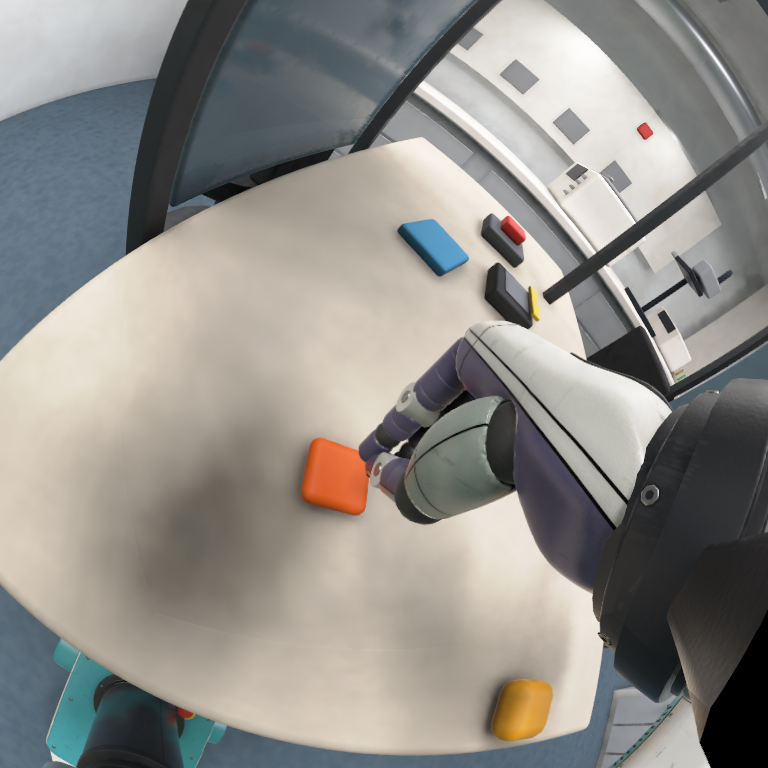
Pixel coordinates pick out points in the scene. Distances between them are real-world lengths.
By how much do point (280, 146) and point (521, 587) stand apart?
572 millimetres

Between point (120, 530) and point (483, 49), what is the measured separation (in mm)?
3078

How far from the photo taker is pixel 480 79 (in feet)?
5.937

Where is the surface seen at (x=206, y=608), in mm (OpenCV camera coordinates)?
(-94, 118, 133)

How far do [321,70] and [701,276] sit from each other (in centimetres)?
235.7

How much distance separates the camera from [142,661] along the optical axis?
9.7cm

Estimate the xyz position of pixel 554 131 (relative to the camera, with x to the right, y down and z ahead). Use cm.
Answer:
(131.7, -195.0, 185.8)

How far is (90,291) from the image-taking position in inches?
6.39

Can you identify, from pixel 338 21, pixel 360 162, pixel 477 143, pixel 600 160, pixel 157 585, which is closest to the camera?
pixel 157 585

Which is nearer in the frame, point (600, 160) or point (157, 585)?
point (157, 585)

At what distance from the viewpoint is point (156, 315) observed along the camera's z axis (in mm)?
189

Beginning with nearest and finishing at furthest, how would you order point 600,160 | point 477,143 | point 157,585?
point 157,585 → point 477,143 → point 600,160

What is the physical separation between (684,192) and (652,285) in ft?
9.465

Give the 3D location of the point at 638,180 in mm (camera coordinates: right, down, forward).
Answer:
(2062, -1649, 1828)

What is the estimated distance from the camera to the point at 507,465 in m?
0.077

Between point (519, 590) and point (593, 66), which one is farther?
point (593, 66)

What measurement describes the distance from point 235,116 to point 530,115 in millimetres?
2734

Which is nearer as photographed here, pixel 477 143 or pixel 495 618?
pixel 495 618

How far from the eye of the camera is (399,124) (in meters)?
1.349

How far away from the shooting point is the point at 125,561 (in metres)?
0.120

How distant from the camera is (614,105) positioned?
59.02 inches

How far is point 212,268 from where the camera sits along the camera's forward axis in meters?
0.232

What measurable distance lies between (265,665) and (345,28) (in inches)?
20.83
